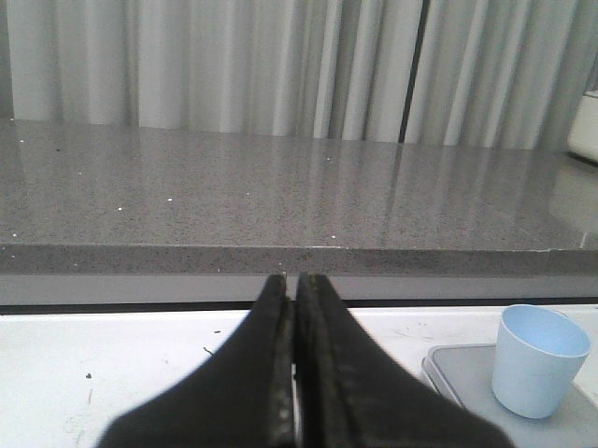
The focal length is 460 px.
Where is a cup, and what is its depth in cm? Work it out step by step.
Location: (553, 336)
Opposite edges: (524, 416), (551, 309)
Span in the image = √((551 − 524)² + (416 − 309)²) = 110 px
Real span ≈ 10.3 cm
Distance = focal length × real span ÷ span in the image = 460 × 10.3 ÷ 110 = 43.1 cm
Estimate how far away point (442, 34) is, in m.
1.176
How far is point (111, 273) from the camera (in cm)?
56.9
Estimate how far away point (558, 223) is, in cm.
76.0
